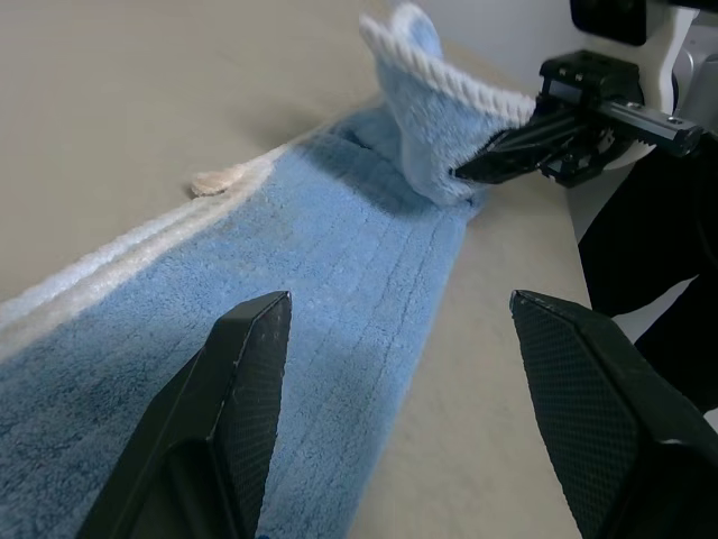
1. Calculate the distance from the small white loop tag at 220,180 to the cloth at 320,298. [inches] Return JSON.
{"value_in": 2.9}
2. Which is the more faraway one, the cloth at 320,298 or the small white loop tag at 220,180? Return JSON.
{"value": "small white loop tag"}
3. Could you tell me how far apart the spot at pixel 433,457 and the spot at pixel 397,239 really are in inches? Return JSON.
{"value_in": 4.1}
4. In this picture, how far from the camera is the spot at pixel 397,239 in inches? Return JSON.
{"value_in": 8.6}
